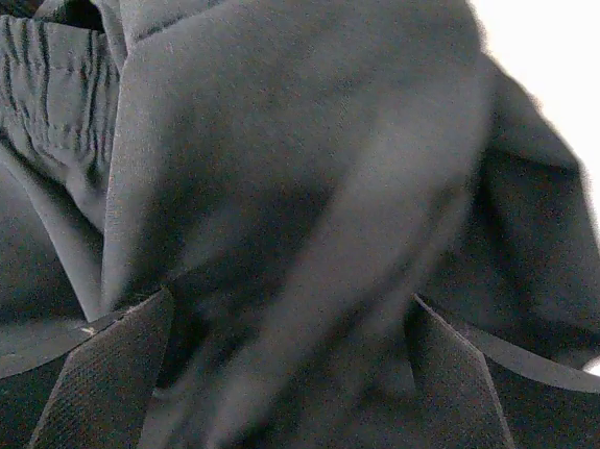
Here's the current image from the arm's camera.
- how far r the fingers from the shorts at 272,156
Measure in cm. Digits only.
= 5.4
